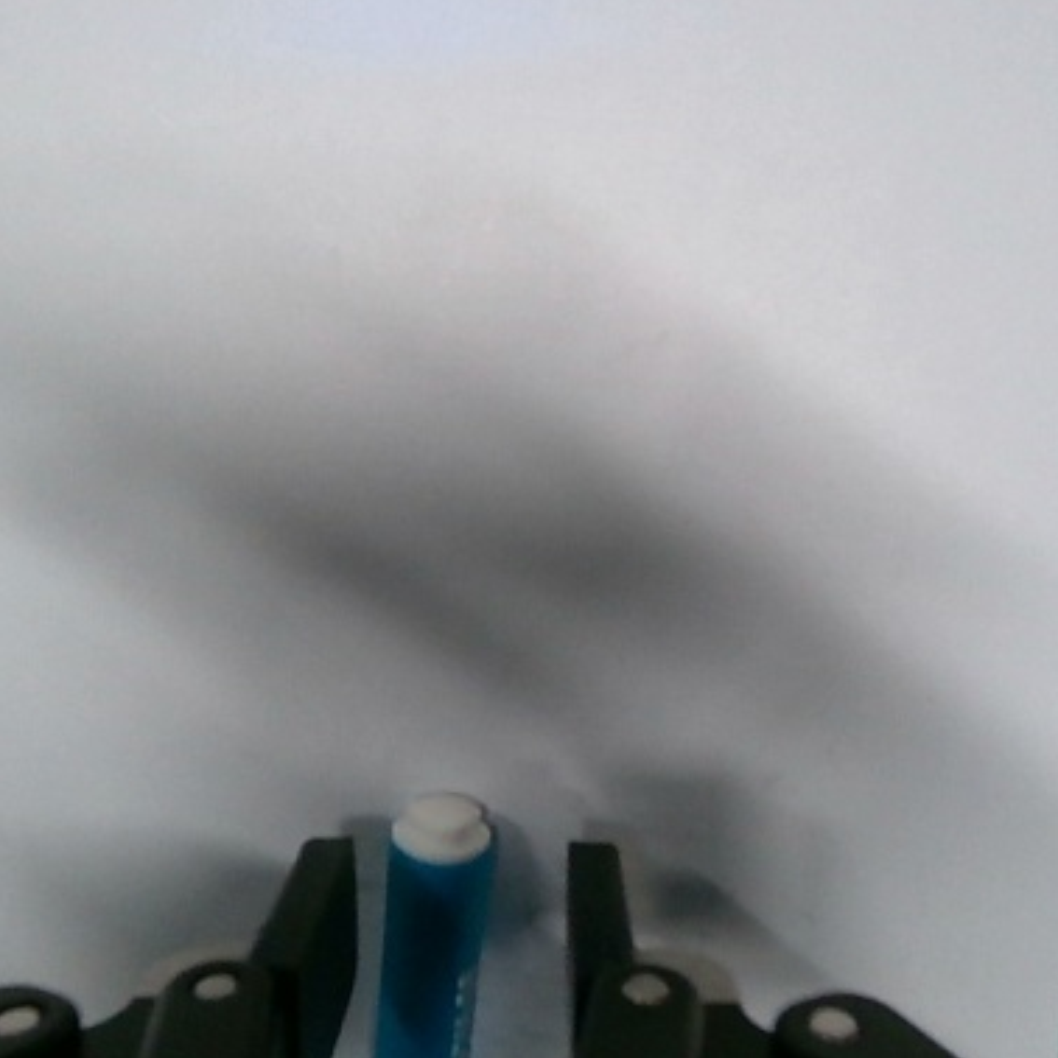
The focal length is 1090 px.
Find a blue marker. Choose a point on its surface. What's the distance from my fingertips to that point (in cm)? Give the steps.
Where the fingertips would meet: at (467, 911), depth ≈ 16.4 cm
Blue marker: at (440, 855), depth ≈ 16.2 cm
Forward = object depth - fingertip depth = 16.2 - 16.4 = -0.2 cm
Right of the fingertips ≈ -0.4 cm
Down from the fingertips ≈ -0.9 cm
Total distance = √(forward² + right² + down²) = √((-0.2)² + (-0.4)² + (-0.9)²) = 1.0 cm
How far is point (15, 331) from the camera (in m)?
0.165
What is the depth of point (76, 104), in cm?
16.1
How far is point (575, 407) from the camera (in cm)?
16.6
